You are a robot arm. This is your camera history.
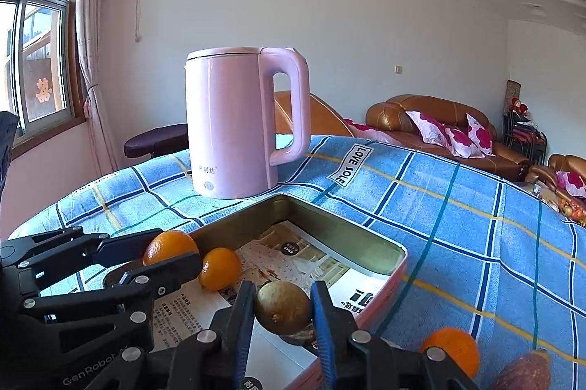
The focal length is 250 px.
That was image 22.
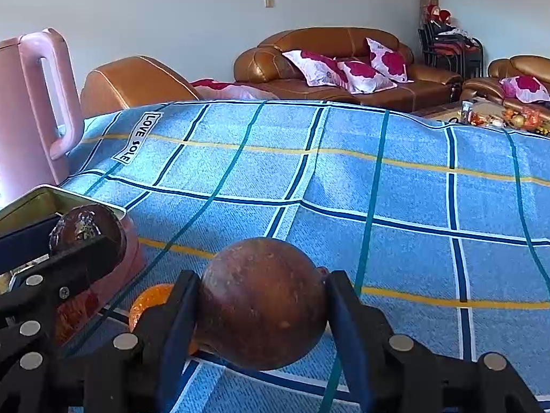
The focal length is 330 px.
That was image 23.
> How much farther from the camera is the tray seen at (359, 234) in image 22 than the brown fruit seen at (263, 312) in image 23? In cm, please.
11.9
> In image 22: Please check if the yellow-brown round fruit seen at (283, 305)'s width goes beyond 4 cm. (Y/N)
N
